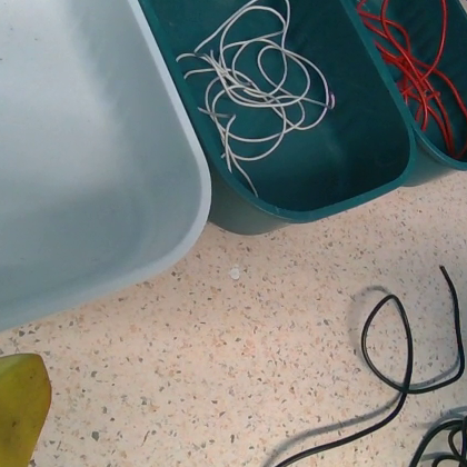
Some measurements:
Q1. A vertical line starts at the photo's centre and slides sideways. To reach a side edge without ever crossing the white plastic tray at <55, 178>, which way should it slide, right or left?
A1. Right.

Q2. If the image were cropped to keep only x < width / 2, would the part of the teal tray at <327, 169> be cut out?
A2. Yes.

